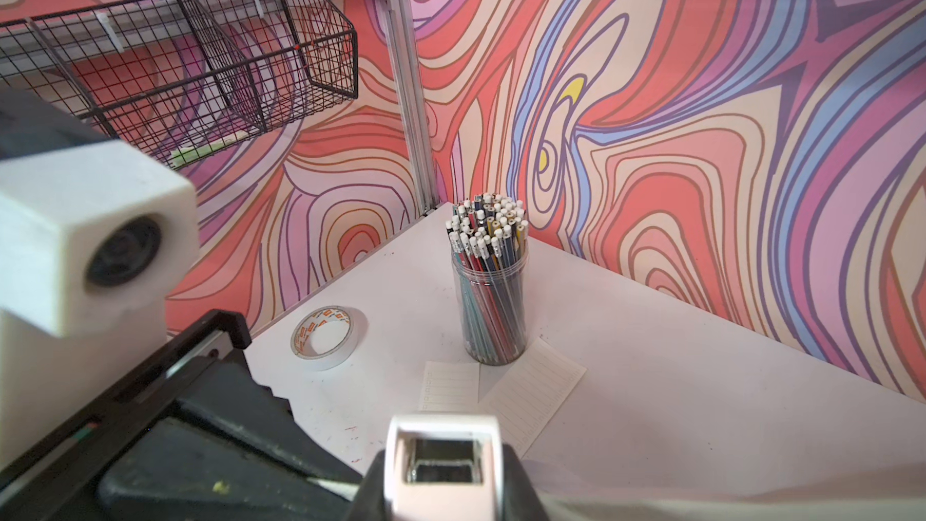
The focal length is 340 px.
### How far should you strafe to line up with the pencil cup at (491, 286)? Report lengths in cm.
4.2 to the right

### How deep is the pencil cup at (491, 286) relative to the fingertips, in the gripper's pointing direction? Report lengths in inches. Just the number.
9.8

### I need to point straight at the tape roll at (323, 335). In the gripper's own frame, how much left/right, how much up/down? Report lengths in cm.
18.2 to the left and 21.4 down

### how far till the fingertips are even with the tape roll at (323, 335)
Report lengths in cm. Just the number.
34.0

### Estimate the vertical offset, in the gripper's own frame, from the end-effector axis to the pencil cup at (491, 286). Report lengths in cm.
8.7 down

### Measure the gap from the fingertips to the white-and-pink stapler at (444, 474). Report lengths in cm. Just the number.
0.8

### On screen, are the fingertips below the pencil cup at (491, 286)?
yes

